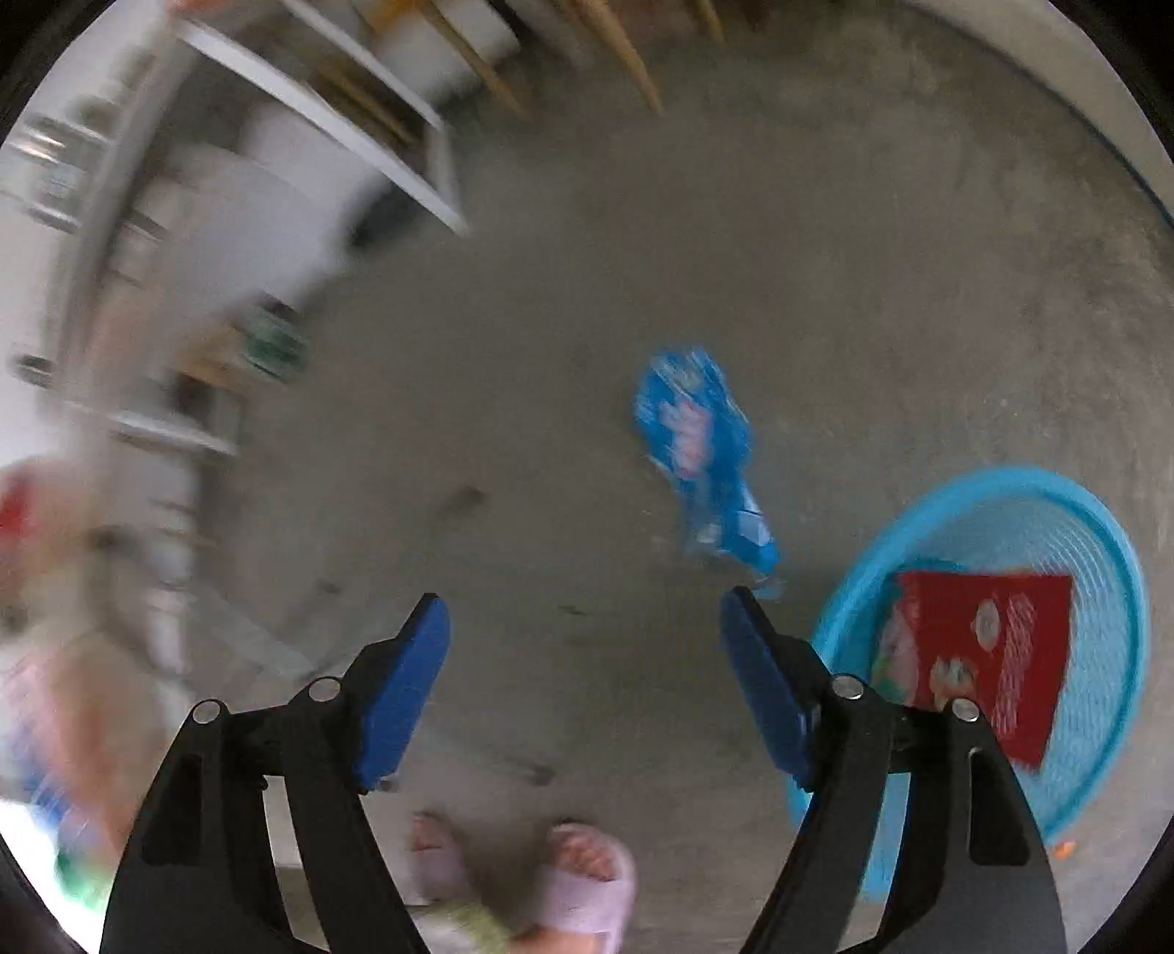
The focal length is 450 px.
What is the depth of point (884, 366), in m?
0.363
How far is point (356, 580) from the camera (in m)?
0.687
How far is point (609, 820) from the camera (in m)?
0.408
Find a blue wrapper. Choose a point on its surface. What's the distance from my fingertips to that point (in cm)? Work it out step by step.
Where the fingertips would meet: pixel (584, 609), depth: about 12.9 cm
Blue wrapper: pixel (703, 453), depth: about 44.4 cm
Forward = object depth - fingertip depth = 44.4 - 12.9 = 31.5 cm
Right of the fingertips: about 12.2 cm
Down from the fingertips: about -6.8 cm
Total distance = sqrt(forward^2 + right^2 + down^2) = sqrt(31.5^2 + 12.2^2 + (-6.8)^2) = 34.5 cm
